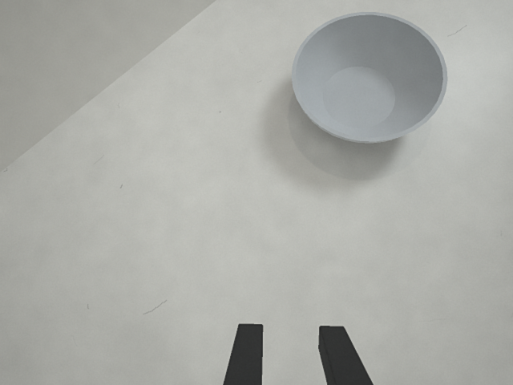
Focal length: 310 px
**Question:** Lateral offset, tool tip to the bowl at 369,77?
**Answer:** About 7.7 centimeters to the right.

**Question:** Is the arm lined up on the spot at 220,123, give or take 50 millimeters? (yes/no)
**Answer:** no

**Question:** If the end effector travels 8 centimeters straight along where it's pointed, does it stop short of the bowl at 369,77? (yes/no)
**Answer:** yes

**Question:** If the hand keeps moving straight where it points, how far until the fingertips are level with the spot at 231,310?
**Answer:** The spot at 231,310 is 11.4 centimeters ahead.

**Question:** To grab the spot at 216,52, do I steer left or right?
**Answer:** Left, judging by the image.

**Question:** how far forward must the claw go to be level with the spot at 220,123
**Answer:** Close to 18.0 centimeters.

